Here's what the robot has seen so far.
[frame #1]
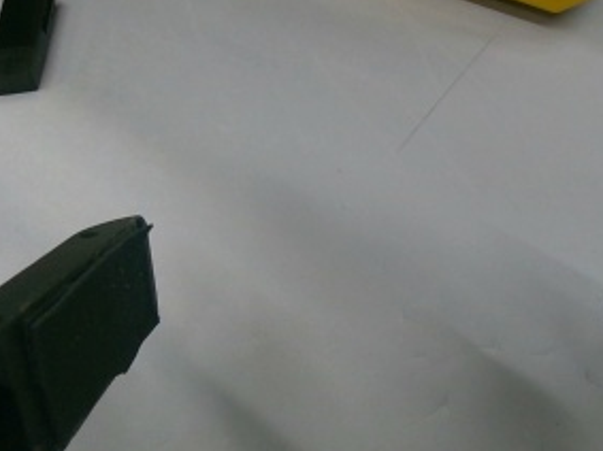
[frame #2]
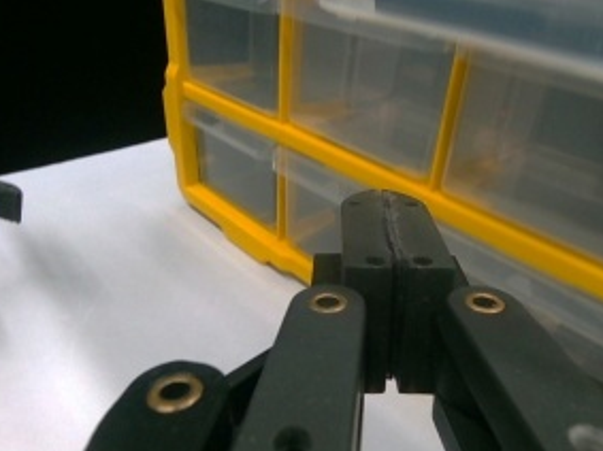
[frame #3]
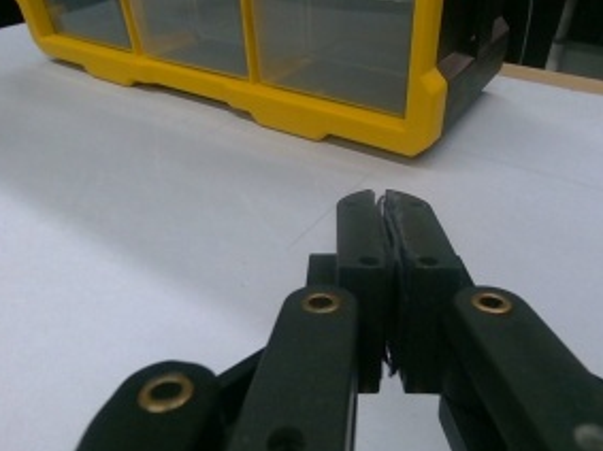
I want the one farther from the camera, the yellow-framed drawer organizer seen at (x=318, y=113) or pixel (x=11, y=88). pixel (x=11, y=88)
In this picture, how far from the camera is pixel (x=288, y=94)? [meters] around 0.307 meters
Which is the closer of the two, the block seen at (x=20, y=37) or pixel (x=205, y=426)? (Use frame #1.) pixel (x=205, y=426)
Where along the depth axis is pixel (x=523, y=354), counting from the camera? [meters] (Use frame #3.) around 0.059 meters
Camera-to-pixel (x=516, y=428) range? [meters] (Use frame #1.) around 0.102 meters
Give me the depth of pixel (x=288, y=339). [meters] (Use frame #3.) around 0.065 meters
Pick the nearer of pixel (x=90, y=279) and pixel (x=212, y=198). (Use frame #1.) pixel (x=90, y=279)
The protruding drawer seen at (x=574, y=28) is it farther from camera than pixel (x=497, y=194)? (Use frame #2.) no
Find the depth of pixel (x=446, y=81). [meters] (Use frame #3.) around 0.244 meters
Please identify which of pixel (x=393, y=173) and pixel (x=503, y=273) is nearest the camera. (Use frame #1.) pixel (x=503, y=273)
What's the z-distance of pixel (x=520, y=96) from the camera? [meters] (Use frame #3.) around 0.354 meters
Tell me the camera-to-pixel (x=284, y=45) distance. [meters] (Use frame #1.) around 0.189 meters
